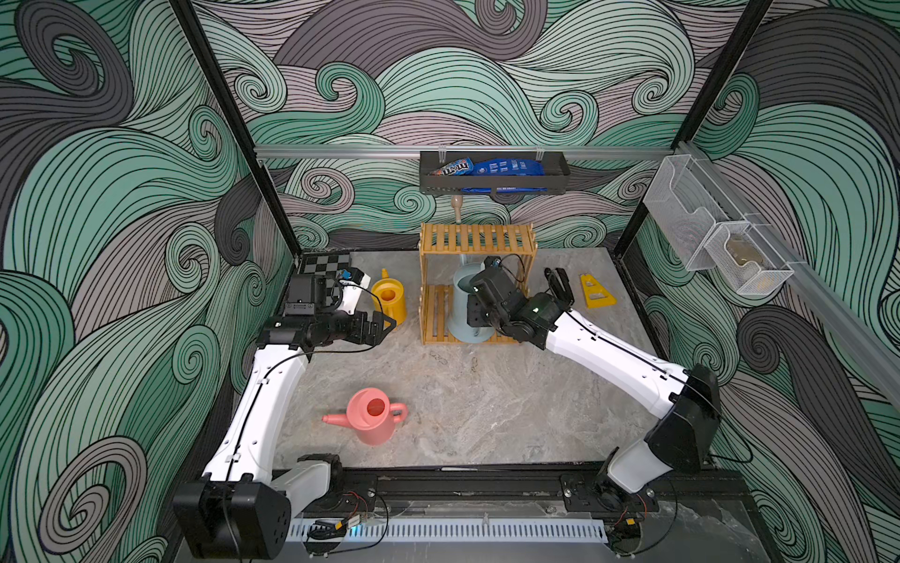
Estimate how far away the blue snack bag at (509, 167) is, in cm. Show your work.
Edge pixels: (474, 167), (544, 167)
True span ≈ 19.9 cm
Span in the image = 544 - 474 = 70 px
Focal length ≈ 340 px
Distance from the camera = focal length × true span / span in the image = 340 × 19.9 / 70 = 96.7 cm
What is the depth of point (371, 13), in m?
0.749
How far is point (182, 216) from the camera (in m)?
0.734
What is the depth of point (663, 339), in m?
1.042
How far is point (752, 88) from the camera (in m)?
0.744
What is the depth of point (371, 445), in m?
0.821
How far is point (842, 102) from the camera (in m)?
0.577
